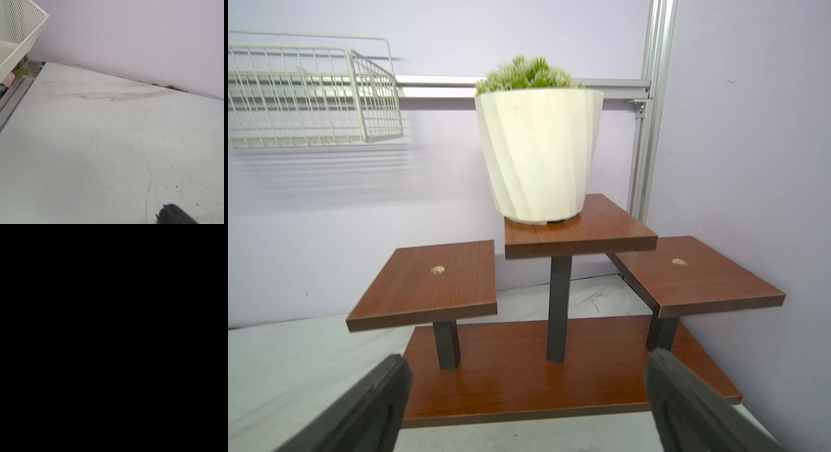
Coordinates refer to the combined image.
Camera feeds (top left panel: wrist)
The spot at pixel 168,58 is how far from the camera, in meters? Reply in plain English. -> 0.456 meters or so.
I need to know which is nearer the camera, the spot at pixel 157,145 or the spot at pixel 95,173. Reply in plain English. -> The spot at pixel 95,173, I think.
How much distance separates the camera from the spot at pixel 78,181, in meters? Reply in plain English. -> It's about 0.312 meters away.
